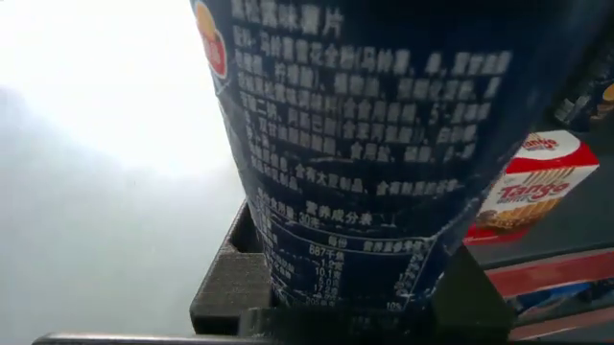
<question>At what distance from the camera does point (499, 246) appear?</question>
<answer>The depth is 37 centimeters.</answer>
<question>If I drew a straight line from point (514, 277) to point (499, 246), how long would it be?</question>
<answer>Roughly 4 centimeters in a straight line.</answer>
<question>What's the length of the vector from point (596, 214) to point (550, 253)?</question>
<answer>About 12 centimeters.</answer>
